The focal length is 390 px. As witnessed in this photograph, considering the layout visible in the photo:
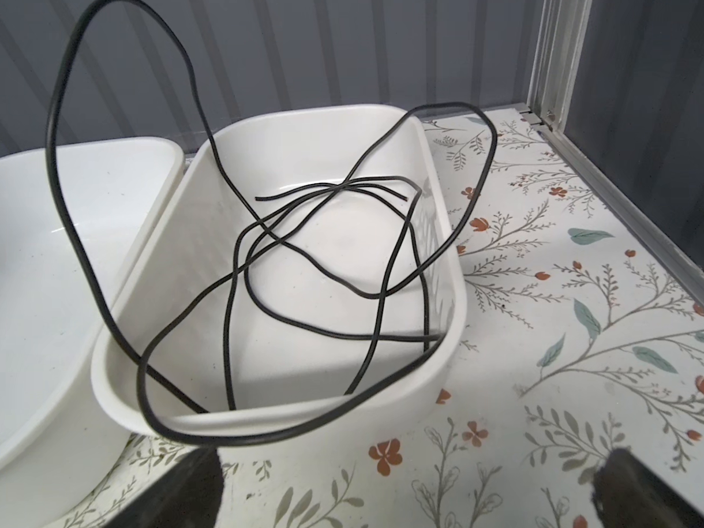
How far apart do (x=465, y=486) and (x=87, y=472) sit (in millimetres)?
171

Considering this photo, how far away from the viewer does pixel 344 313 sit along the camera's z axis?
25.3cm

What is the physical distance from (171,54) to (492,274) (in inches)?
14.62

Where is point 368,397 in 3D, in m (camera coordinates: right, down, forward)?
(0.006, 0.043, 0.138)

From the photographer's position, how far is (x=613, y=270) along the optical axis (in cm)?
24.6

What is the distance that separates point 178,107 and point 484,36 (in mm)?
342

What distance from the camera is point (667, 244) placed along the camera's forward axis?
30.3 centimetres

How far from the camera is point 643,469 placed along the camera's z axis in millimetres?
74

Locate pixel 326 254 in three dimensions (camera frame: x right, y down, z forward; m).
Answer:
(-0.017, -0.007, 0.294)

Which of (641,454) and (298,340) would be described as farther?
(298,340)

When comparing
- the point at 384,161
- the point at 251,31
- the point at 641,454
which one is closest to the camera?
the point at 641,454

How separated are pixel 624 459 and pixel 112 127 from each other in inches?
20.46

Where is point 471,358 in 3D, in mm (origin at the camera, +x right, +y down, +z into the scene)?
(70, 51, 222)

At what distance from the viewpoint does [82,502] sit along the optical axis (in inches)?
8.21

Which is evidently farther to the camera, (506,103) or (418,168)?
(506,103)

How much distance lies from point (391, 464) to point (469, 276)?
0.414 feet

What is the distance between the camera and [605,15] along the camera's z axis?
13.38 inches

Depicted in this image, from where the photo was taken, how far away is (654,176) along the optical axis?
1.027ft

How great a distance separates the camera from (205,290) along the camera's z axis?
250 mm

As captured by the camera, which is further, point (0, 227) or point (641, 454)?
point (0, 227)

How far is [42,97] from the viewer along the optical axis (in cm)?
43.0

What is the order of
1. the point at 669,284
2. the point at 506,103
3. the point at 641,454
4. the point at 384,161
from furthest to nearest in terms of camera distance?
the point at 506,103, the point at 384,161, the point at 669,284, the point at 641,454

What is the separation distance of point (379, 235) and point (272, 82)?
0.24 metres
